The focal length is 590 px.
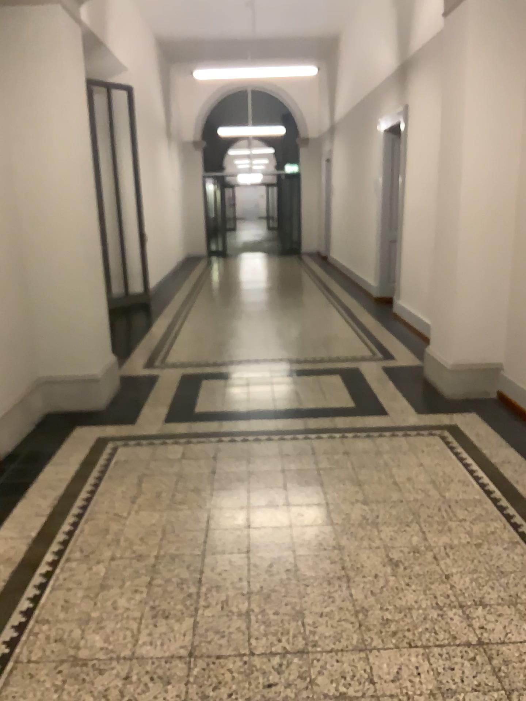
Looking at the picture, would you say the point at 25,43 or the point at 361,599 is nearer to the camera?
the point at 361,599

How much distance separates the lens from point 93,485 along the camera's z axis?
3279 millimetres

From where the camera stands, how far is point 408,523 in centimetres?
281

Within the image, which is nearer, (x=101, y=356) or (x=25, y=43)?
(x=25, y=43)

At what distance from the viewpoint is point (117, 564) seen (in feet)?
8.34

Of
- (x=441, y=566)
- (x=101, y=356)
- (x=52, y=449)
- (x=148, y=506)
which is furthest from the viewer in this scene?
(x=101, y=356)

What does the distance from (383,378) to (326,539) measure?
245 centimetres

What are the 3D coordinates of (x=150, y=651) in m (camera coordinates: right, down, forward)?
(-0.39, 1.07, 2.05)

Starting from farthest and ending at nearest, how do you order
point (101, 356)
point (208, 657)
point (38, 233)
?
point (101, 356) → point (38, 233) → point (208, 657)

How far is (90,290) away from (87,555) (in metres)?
2.37

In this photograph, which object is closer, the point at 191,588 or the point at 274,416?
the point at 191,588

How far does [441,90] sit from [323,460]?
9.53 feet

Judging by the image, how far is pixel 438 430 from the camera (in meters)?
3.91

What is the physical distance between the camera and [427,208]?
4906mm

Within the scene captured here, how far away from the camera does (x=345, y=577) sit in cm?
242

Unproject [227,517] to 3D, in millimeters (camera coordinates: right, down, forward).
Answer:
(-170, 860, 2910)

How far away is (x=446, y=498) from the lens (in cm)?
302

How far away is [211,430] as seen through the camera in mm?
4051

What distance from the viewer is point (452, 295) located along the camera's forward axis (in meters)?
4.52

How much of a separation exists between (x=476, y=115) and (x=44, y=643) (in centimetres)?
402

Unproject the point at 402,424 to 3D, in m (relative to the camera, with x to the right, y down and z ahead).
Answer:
(0.95, 0.55, 4.01)

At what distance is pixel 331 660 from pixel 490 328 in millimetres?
3020

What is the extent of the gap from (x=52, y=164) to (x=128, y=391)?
6.03ft
